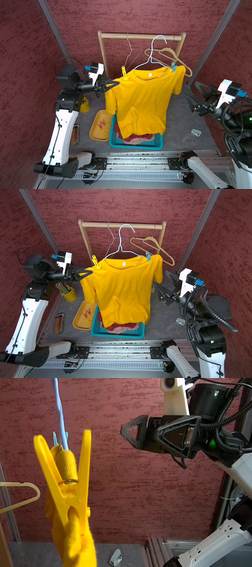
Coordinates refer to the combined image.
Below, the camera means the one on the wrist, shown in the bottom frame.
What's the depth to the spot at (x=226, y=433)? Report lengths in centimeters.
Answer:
Estimated at 45.8 centimeters.
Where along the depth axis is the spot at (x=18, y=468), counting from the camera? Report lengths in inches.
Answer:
Roughly 30.7 inches from the viewpoint.
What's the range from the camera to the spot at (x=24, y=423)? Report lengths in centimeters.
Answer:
72.5 centimeters, roughly.
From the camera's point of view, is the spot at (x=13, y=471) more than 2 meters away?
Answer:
No.
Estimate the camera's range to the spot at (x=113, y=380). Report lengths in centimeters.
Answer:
The spot at (x=113, y=380) sits about 71.9 centimeters away.
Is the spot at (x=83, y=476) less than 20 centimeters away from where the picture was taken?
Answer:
Yes.
